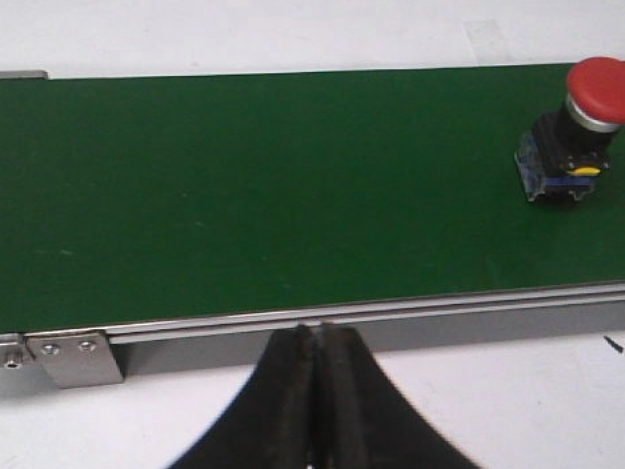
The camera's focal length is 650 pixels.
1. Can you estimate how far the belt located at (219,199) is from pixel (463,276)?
12.8 cm
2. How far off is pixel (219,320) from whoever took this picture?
30.1 cm
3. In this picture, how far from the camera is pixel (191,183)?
33.4 cm
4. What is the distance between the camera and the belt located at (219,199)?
33.1 cm
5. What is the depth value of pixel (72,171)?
33.1 cm
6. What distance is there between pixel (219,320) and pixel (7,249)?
10.4 cm
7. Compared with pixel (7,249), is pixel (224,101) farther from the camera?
Yes
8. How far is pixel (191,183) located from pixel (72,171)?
5.9 cm
